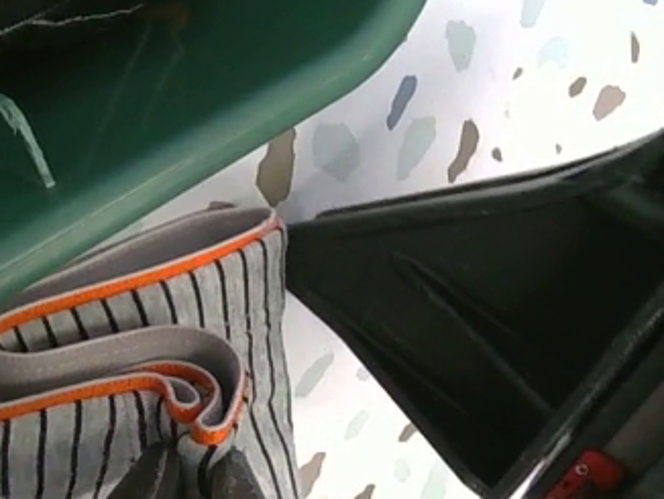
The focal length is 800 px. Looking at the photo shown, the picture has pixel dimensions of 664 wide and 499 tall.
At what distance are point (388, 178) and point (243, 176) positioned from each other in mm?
52

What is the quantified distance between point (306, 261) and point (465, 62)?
91mm

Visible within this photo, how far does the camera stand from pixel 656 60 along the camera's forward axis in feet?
1.052

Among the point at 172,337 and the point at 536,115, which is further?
the point at 536,115

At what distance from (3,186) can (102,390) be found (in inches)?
2.55

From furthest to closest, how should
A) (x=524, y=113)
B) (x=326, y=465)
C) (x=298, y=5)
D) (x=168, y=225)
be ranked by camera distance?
(x=524, y=113) > (x=326, y=465) > (x=168, y=225) > (x=298, y=5)

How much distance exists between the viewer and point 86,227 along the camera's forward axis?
77 millimetres

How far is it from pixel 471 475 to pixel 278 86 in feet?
0.332

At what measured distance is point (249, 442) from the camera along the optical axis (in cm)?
15.8

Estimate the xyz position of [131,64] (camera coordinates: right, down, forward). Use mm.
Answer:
(-28, -25, 109)

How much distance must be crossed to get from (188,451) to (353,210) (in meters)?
0.074

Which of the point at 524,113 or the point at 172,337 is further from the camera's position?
the point at 524,113

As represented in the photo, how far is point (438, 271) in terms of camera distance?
0.560 ft

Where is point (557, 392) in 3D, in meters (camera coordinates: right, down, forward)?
(0.043, 0.028, 0.157)

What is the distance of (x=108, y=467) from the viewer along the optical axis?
0.142m

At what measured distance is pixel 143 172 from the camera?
8.1cm

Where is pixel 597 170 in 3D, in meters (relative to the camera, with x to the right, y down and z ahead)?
(0.045, -0.013, 0.145)

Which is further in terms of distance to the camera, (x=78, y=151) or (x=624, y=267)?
(x=624, y=267)

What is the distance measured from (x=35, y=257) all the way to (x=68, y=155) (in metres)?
0.016

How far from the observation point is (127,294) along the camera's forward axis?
15.3cm

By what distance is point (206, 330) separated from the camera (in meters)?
0.152

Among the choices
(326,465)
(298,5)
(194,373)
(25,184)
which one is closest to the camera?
(25,184)

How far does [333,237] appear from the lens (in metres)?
0.183
